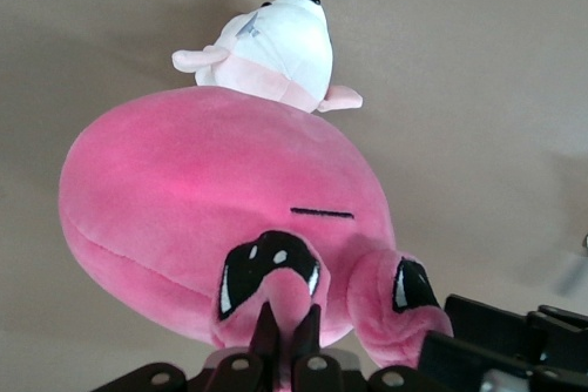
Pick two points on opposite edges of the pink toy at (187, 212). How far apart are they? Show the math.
Actual size ≈ 14.0 cm
Edge pixels: (60, 198), (393, 237)
Size in pixels = √((393 - 60)² + (237 - 198)²) = 335 px
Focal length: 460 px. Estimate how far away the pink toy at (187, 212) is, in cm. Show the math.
Distance from the camera = focal length × actual size / size in pixels = 460 × 14.0 / 335 = 19.2 cm
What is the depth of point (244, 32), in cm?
35.0
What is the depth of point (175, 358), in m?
0.618
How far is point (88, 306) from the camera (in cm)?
55.1
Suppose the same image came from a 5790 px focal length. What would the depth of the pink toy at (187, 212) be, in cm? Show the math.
Distance from the camera = focal length × actual size / size in pixels = 5790 × 14.0 / 335 = 242.0 cm
